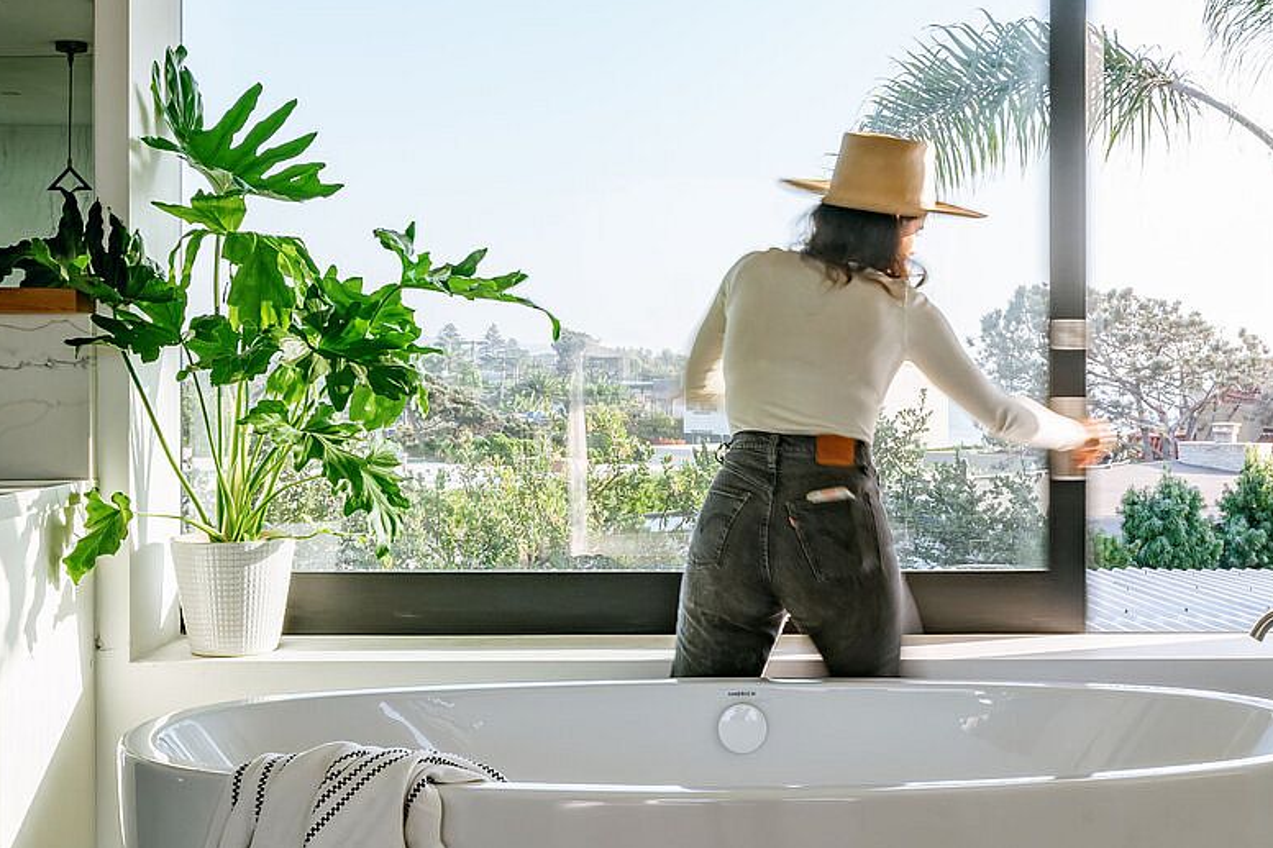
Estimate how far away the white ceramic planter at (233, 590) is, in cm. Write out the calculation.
Edge pixels: (171, 558), (294, 558)
True size ~ 22.2 cm
Apparent size = 294 - 171 = 123 px
Focal length ~ 1710 px
Depth = focal length * true size / apparent size = 1710 * 22.2 / 123 = 308.6 cm
